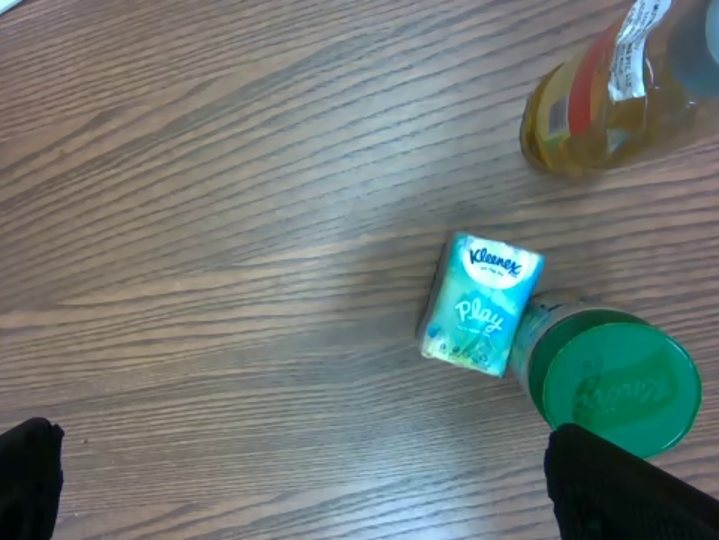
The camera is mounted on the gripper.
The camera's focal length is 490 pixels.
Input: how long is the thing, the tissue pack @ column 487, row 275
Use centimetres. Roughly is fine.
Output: 7 centimeters
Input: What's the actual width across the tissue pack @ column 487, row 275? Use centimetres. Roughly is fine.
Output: 5 centimeters
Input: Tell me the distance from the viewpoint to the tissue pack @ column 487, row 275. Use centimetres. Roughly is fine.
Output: 27 centimeters
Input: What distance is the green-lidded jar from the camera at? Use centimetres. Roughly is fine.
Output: 21 centimeters
